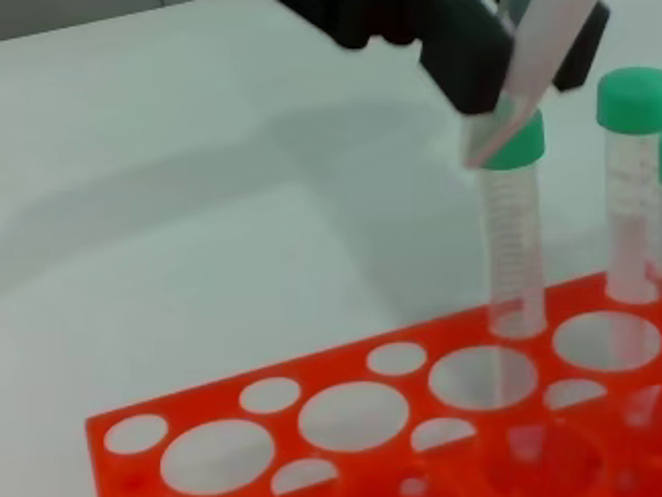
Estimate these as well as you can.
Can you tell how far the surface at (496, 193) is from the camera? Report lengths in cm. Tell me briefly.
Maybe 32.9 cm.
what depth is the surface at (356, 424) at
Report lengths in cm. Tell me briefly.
The surface at (356, 424) sits about 42.0 cm away.
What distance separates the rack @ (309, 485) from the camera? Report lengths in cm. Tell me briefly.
I'd say 34.4 cm.
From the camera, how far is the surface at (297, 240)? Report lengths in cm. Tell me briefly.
About 52.8 cm.
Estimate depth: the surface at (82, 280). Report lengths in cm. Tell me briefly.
Approximately 51.9 cm.
